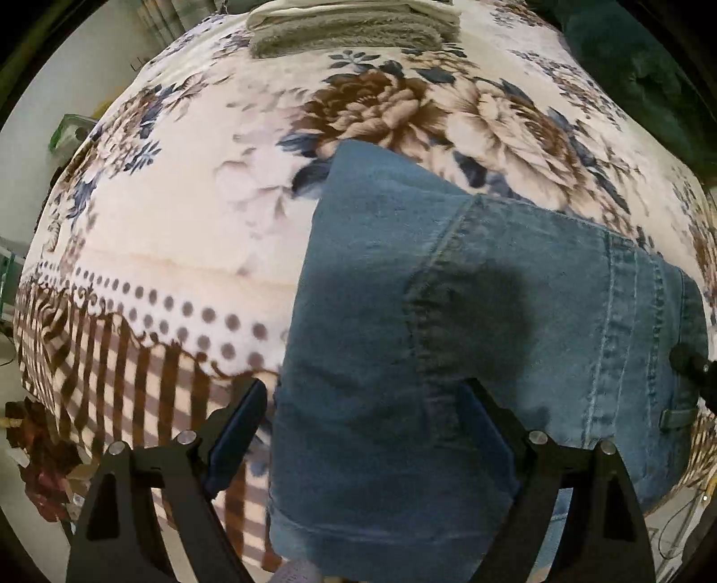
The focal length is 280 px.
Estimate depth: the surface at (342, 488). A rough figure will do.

About 12 centimeters.

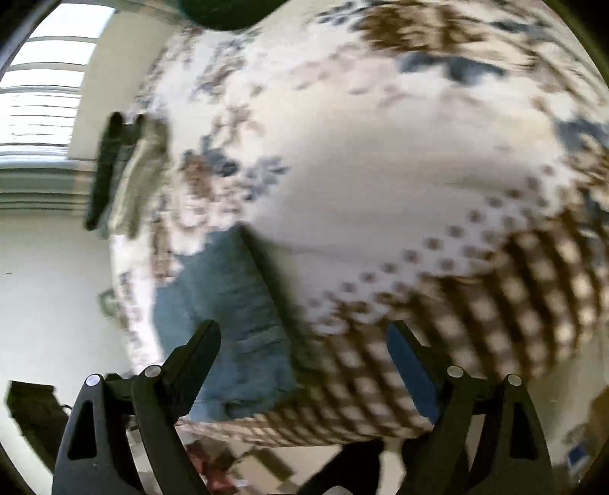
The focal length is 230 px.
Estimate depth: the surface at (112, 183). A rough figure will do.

About 47 centimeters.

